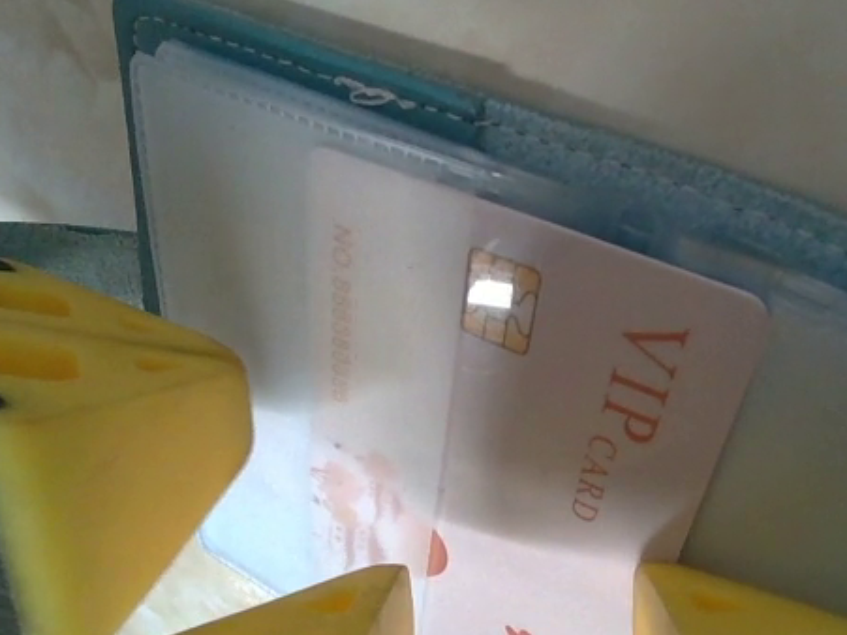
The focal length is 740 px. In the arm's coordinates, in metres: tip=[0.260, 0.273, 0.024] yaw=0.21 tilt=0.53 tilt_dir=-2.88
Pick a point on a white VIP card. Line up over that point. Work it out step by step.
White VIP card: pixel (534, 382)
Where the gripper would land: (555, 558)
Offset right in the image ≈ -0.003 m
Offset up in the image ≈ 0.027 m
Image right, in the arm's axes = (cos(yaw), sin(yaw)) = (cos(0.21), sin(0.21)) = (0.978, 0.208)
Image up, in the arm's axes = (-sin(yaw), cos(yaw)) = (-0.208, 0.978)
Move = offset right * image right + offset up * image up = -0.003 * (0.978, 0.208) + 0.027 * (-0.208, 0.978) = (-0.009, 0.026) m
Target = tip + move = (0.260, 0.273) + (-0.009, 0.026) = (0.251, 0.299) m
Distance to move = sqrt((-0.009)^2 + 0.026^2) = 0.028 m
Lined up to begin with (within 0.02 m)? 0.028 >= 0.02, so no
